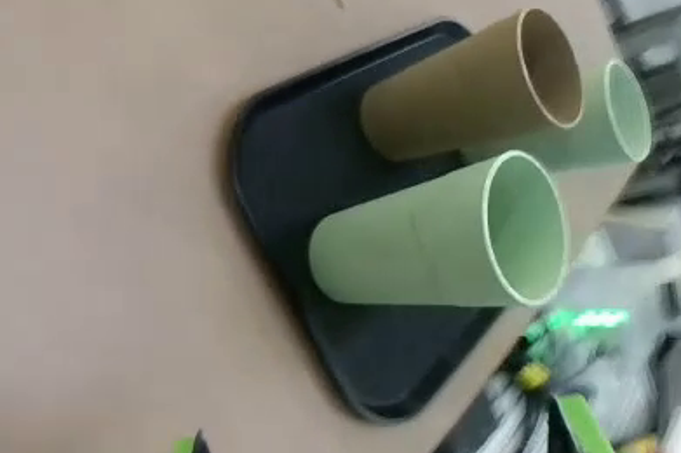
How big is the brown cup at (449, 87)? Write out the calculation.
Real size ≈ 16.1 cm
Edges: (361, 105), (574, 63)
Apparent size = √((574 − 361)² + (105 − 63)²) = 217 px
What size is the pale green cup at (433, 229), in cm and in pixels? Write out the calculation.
Real size ≈ 16.2 cm
Edges: (316, 229), (566, 229)
Apparent size = 566 − 316 = 250 px
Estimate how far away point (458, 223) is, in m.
0.332
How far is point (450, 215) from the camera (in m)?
0.336
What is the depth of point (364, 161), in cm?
47.4
